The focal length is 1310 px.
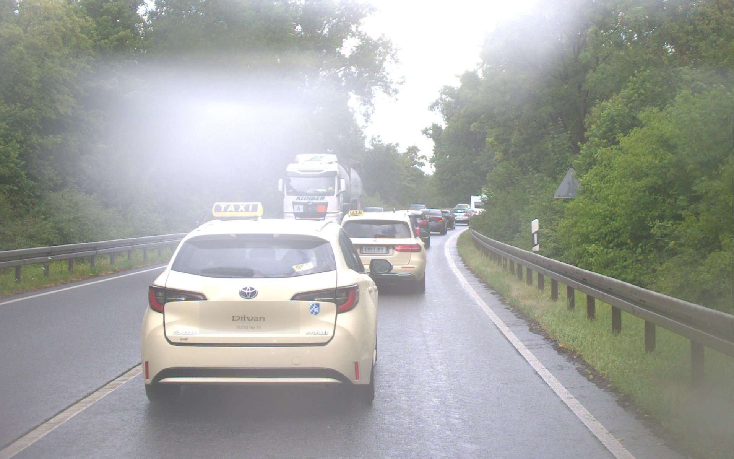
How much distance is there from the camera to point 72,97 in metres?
38.6

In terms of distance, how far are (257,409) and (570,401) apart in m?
2.58

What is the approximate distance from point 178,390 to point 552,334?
774 centimetres

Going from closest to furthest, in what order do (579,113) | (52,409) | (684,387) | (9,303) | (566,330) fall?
(52,409) < (684,387) < (566,330) < (9,303) < (579,113)

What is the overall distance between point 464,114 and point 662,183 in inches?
1159

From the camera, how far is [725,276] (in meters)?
18.8

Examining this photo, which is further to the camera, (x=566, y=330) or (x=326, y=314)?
(x=566, y=330)

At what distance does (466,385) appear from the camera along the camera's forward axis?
1148 centimetres

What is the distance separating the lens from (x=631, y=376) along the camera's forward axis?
11438 millimetres

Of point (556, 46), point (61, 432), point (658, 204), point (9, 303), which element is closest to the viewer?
point (61, 432)

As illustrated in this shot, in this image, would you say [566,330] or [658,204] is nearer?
[566,330]

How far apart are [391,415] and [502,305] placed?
38.1 feet

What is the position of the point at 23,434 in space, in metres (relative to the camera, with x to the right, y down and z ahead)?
(-2.33, 1.42, 8.93)

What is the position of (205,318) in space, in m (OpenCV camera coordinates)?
(-1.10, 0.64, 9.06)

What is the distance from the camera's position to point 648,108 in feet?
105

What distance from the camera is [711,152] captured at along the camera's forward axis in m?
23.9

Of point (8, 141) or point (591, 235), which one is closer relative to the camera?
point (591, 235)

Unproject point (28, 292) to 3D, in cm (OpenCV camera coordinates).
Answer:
(-599, 119, 2332)

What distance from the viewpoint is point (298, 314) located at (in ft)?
29.6

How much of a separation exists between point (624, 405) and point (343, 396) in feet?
8.17

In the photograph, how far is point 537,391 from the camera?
1103cm

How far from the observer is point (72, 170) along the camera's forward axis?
40685 millimetres

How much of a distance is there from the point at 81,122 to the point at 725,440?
33572mm
